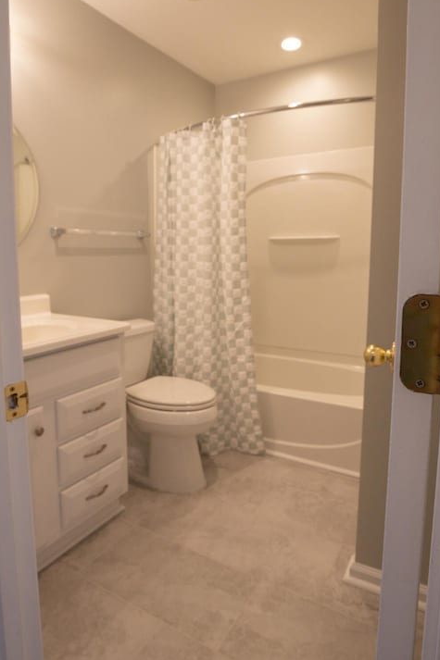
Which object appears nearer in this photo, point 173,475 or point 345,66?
point 173,475

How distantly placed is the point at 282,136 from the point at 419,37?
2693mm

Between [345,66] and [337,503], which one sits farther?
[345,66]

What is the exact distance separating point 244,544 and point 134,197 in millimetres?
1928

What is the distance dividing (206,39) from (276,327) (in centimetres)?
197

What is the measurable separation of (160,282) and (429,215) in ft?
6.92

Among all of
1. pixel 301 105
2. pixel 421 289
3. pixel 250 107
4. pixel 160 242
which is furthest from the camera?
pixel 250 107

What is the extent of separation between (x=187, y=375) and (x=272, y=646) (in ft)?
4.39

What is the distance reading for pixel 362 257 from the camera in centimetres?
269

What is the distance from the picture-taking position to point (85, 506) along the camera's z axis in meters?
1.70

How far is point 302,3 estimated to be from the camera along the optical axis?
1912 millimetres

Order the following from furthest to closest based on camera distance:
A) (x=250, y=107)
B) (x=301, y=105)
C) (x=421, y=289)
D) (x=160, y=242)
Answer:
(x=250, y=107), (x=160, y=242), (x=301, y=105), (x=421, y=289)

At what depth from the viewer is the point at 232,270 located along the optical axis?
2.29 m

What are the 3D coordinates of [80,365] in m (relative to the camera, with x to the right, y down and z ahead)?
(-0.54, 0.13, 1.59)

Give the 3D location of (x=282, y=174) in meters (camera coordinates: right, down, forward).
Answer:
(0.46, -1.14, 2.83)

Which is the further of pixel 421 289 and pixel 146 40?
pixel 146 40

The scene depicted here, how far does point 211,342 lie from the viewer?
2371mm

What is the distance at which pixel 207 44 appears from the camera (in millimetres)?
2337

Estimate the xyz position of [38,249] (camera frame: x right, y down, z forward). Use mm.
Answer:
(-873, -395, 1944)

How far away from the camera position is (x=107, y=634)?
1347 mm

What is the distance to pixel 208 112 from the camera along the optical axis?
9.73 ft

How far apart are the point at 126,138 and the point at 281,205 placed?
120 cm

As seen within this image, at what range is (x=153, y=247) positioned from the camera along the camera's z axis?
2589 mm
